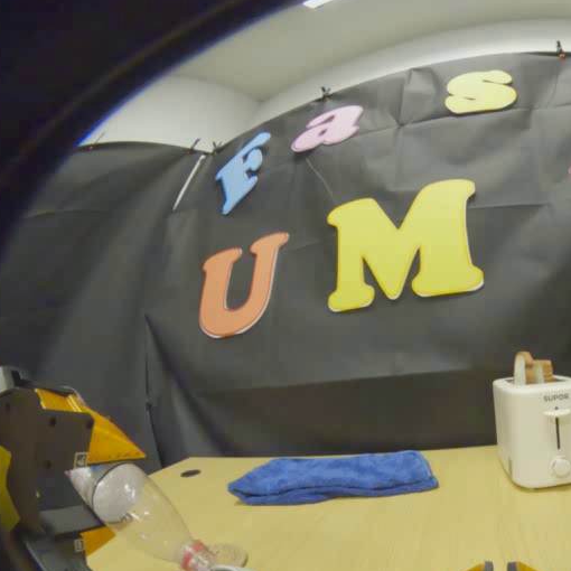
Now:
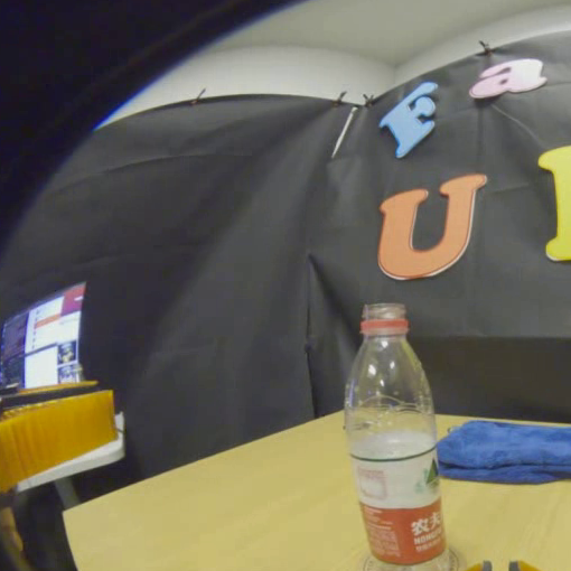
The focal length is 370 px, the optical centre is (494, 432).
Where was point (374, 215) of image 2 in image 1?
[198, 274]
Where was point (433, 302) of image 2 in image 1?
[243, 357]
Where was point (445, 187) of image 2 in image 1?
[254, 246]
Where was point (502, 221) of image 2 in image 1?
[297, 276]
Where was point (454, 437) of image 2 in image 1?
[254, 472]
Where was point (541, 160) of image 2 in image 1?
[329, 217]
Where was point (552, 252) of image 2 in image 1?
[333, 304]
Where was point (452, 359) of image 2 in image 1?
[261, 408]
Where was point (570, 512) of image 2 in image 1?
[329, 523]
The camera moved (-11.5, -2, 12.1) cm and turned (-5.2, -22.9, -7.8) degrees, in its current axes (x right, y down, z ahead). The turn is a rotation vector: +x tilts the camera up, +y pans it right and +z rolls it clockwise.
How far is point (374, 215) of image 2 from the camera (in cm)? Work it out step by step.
Match in image 1: (198, 274)
Lens distortion: too large to triangulate
Estimated depth ≈ 76.6 cm
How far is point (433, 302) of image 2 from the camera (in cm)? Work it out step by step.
Match in image 1: (243, 357)
Lens distortion: too large to triangulate
Estimated depth ≈ 74.7 cm
